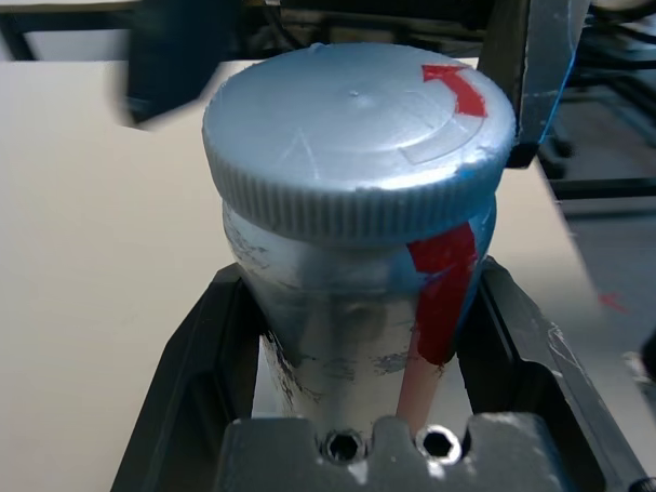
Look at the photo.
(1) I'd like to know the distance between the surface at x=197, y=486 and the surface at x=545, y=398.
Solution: 6.9 cm.
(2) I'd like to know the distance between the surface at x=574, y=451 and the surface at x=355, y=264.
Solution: 4.9 cm.
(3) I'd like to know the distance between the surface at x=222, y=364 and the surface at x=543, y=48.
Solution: 9.2 cm.
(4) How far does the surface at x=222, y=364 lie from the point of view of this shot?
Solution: 8.7 cm.
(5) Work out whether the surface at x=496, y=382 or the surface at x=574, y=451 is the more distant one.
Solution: The surface at x=496, y=382.
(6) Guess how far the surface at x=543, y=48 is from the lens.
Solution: 8.7 cm.
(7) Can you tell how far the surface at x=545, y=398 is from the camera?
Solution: 8.2 cm.
